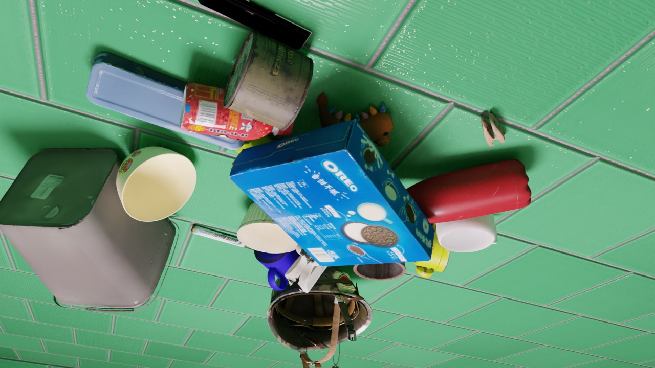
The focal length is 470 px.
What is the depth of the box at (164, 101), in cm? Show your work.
Endpoints: (86, 89), (243, 142)
True size ~ 22.0 cm
Apparent size = sqrt((243 - 86)**2 + (142 - 89)**2) = 166 px
Depth = focal length * true size / apparent size = 470 * 22.0 / 166 = 62.3 cm
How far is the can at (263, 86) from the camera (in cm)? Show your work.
Endpoints: (284, 45), (255, 119)
True size ~ 9.1 cm
Apparent size = sqrt((284 - 255)**2 + (119 - 45)**2) = 79 px
Depth = focal length * true size / apparent size = 470 * 9.1 / 79 = 54.1 cm
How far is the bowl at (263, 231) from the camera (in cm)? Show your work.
Endpoints: (250, 205), (296, 249)
True size ~ 11.4 cm
Apparent size = sqrt((296 - 250)**2 + (249 - 205)**2) = 64 px
Depth = focal length * true size / apparent size = 470 * 11.4 / 64 = 83.7 cm
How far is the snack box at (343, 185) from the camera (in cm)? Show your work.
Endpoints: (232, 163), (430, 258)
True size ~ 30.4 cm
Apparent size = sqrt((430 - 232)**2 + (258 - 163)**2) = 220 px
Depth = focal length * true size / apparent size = 470 * 30.4 / 220 = 64.9 cm
